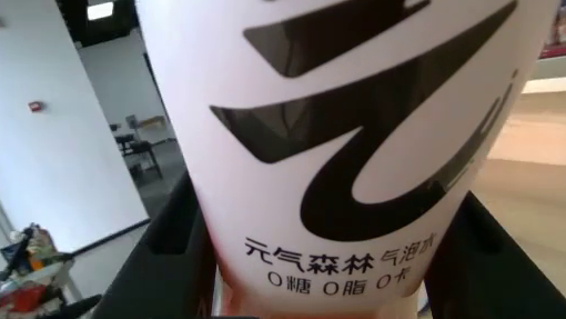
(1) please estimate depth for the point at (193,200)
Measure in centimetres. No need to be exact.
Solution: ~10 cm.
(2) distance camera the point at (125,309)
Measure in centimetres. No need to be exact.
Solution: ~7 cm.
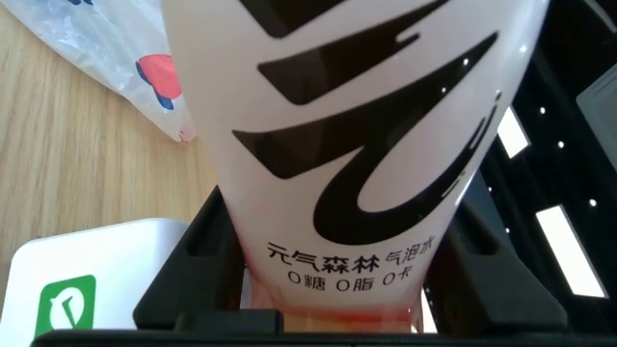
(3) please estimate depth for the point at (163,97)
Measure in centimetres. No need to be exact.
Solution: ~19 cm.
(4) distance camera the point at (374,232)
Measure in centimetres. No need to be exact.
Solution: ~7 cm.
